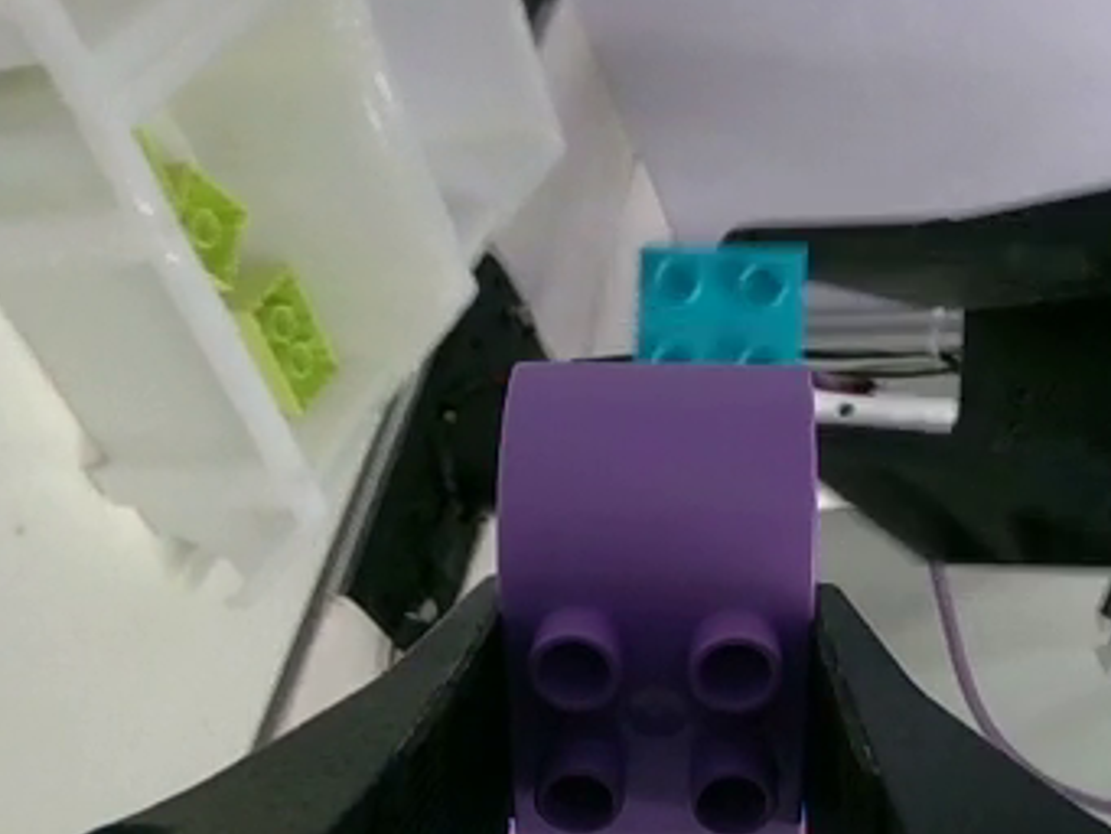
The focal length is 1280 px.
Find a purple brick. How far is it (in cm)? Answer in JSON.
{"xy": [653, 617], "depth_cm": 12.2}
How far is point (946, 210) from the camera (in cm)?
83.0
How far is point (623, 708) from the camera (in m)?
0.125
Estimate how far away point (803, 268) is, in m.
0.235
